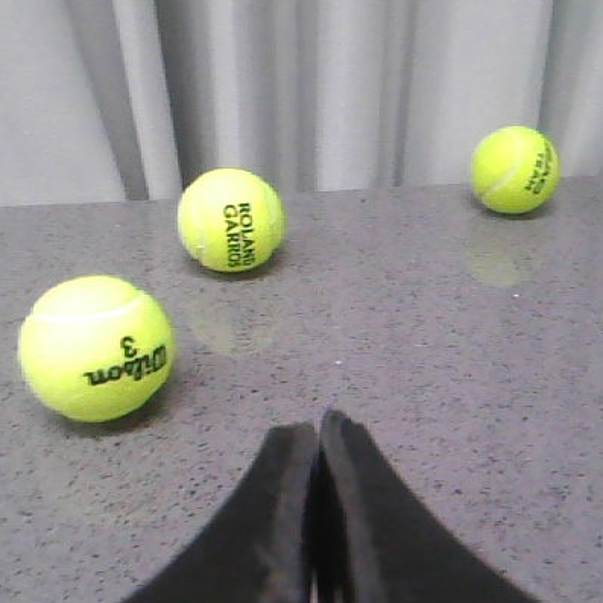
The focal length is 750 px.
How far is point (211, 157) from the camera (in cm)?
61.1
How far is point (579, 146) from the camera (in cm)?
63.1
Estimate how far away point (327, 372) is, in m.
0.390
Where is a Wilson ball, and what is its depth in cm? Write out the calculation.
Position in the image: (96, 350)
Edges: (41, 401), (148, 293)
Apparent size = sqrt((148 - 41)^2 + (401 - 293)^2) = 152 px
Actual size ≈ 6.6 cm
Depth = focal length * actual size / apparent size = 750 * 6.6 / 152 = 32.6 cm
